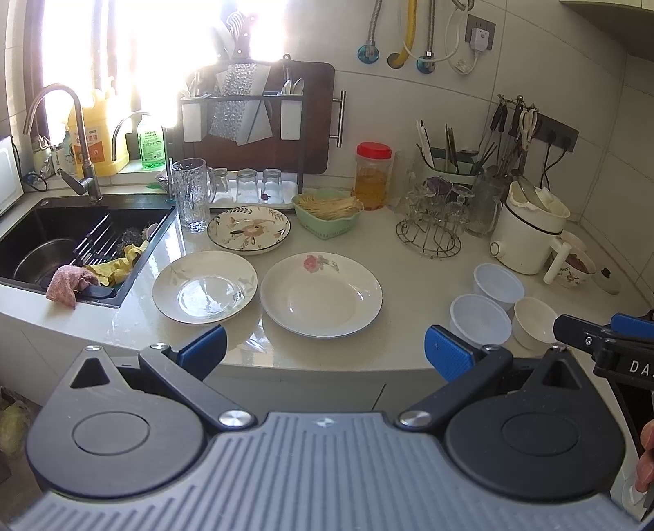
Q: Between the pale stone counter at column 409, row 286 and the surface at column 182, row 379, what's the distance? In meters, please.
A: 0.551
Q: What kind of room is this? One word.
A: Kitchen
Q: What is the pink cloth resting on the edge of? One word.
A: Sink
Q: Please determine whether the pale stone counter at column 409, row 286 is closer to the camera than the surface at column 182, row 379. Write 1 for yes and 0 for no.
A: 0
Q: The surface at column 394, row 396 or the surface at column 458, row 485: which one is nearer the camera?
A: surface at column 458, row 485
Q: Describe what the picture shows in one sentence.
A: A dark gripper with blue-tipped jaws faces a pale counter holding plates, bowls, glasses and utensils, with a black sink on the left and a bright window behind.
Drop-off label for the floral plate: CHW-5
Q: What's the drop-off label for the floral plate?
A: CHW-5
